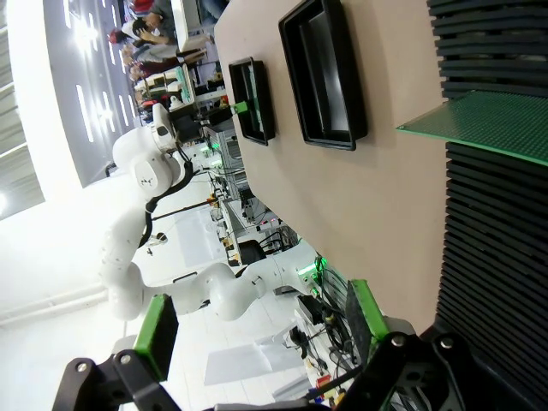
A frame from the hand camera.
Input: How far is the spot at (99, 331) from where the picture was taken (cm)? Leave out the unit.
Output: 354.5
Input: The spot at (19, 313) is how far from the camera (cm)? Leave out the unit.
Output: 352.5
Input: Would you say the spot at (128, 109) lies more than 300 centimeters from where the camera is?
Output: Yes.
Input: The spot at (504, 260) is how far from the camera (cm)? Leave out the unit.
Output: 18.3
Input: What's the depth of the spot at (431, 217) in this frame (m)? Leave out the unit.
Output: 0.284
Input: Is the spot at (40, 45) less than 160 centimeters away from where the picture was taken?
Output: No.
